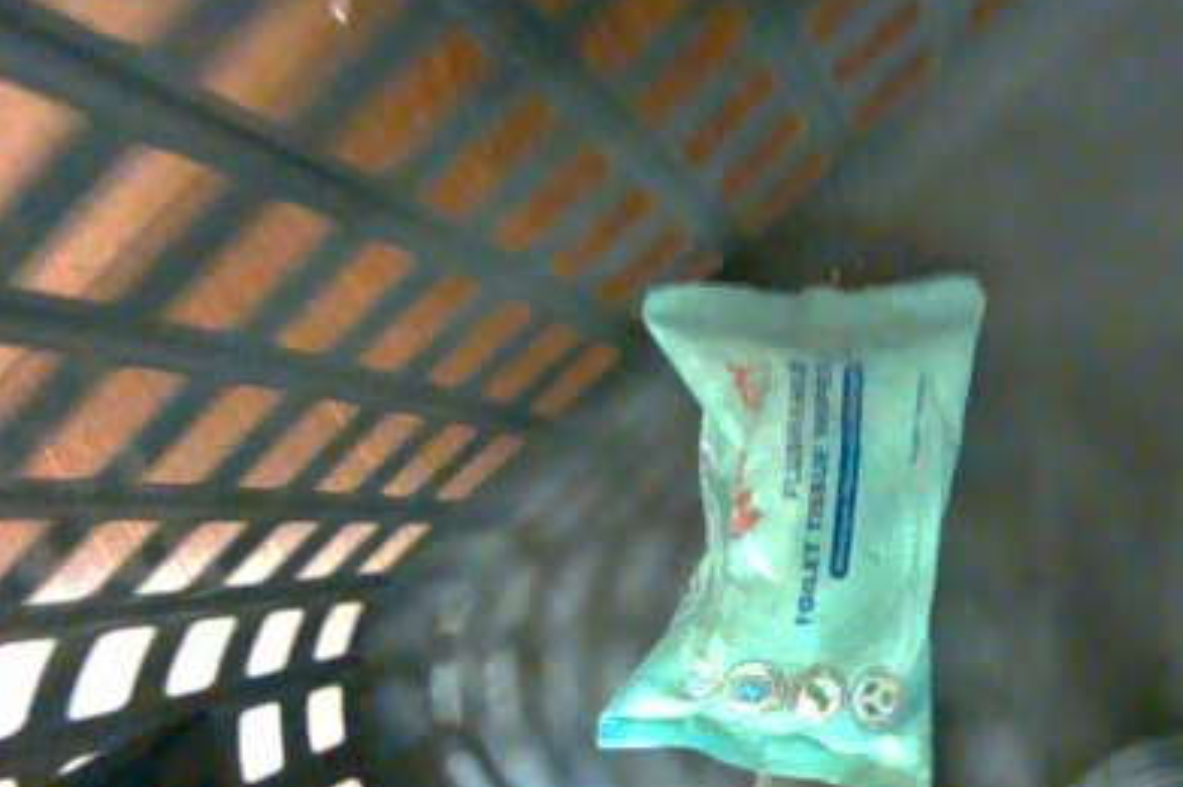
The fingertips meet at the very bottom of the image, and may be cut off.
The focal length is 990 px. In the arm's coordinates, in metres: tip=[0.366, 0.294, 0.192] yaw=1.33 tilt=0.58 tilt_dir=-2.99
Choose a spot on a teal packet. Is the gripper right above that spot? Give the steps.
Teal packet: pixel (779, 682)
Going straight down, the gripper lands at: (867, 604)
Error right in the image ≈ -0.019 m
Error up in the image ≈ -0.018 m
Image right, in the arm's axes = (cos(yaw), sin(yaw)) = (cos(1.33), sin(1.33)) = (0.238, 0.971)
Image up, in the arm's axes = (-sin(yaw), cos(yaw)) = (-0.971, 0.238)
Move = error right × image right + error up × image up = -0.019 × (0.238, 0.971) + (-0.018) × (-0.971, 0.238) = (0.013, -0.023) m
New position = tip + move = (0.366, 0.294) + (0.013, -0.023) = (0.379, 0.271) m
Distance to move = √(0.013² + (-0.023)²) = 0.026 m
Lined up (within 0.02 m)? 0.026 ≥ 0.02, so no
